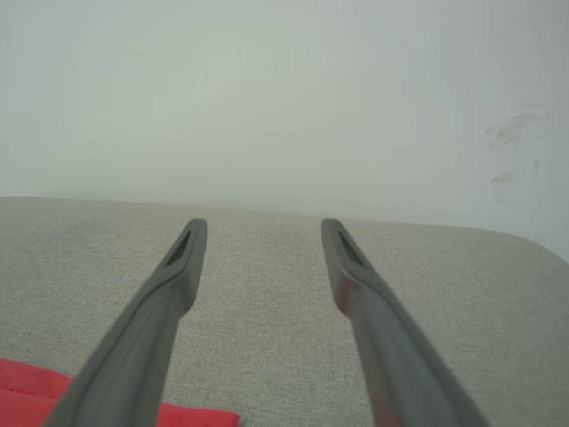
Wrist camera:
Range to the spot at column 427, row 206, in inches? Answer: About 26.1 inches from the camera.
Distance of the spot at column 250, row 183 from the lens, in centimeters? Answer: I'd say 68.2 centimeters.
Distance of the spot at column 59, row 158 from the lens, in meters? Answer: Looks like 0.715 meters.
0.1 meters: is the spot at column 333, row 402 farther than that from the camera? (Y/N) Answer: Y
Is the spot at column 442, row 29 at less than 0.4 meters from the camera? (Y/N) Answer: N
